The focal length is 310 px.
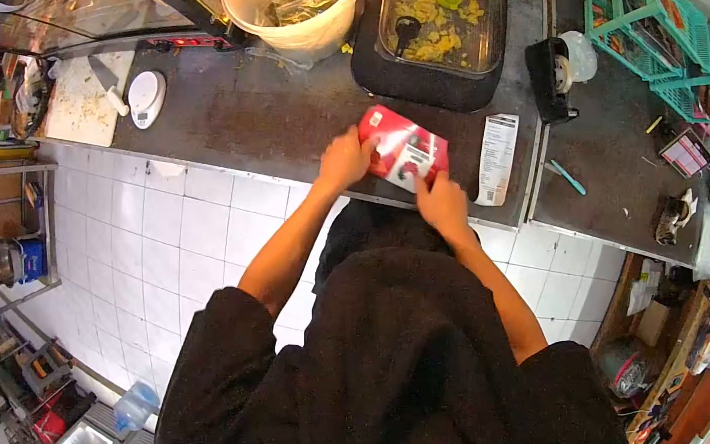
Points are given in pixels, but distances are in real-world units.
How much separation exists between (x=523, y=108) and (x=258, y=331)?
2.310ft

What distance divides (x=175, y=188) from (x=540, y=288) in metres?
2.041

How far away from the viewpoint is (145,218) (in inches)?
56.49

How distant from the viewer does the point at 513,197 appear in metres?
0.653

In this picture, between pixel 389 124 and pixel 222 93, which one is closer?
pixel 389 124

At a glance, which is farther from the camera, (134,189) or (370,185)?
(134,189)

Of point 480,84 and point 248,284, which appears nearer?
point 248,284

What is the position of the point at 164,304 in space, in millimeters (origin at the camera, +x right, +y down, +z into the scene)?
(-1129, 494, 1544)

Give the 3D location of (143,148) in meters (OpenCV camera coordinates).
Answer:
(-0.553, -0.188, 0.654)

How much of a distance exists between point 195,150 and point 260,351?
1.783ft

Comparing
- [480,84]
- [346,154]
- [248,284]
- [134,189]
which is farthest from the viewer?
[134,189]

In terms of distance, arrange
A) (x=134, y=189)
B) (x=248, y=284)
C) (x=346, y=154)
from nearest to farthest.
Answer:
(x=248, y=284) → (x=346, y=154) → (x=134, y=189)

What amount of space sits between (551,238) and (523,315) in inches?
52.51

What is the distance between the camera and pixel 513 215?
0.655m

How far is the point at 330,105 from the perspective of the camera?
0.642 m

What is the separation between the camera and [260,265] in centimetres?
41.6

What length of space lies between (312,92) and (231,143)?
217 millimetres

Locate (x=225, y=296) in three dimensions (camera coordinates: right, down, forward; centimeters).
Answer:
(-17.4, 10.1, 38.2)

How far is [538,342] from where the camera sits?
1.273 ft

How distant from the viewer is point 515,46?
0.584 m

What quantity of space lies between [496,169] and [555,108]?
233 millimetres

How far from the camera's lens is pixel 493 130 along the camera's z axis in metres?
0.626

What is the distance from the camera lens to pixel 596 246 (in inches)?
55.16
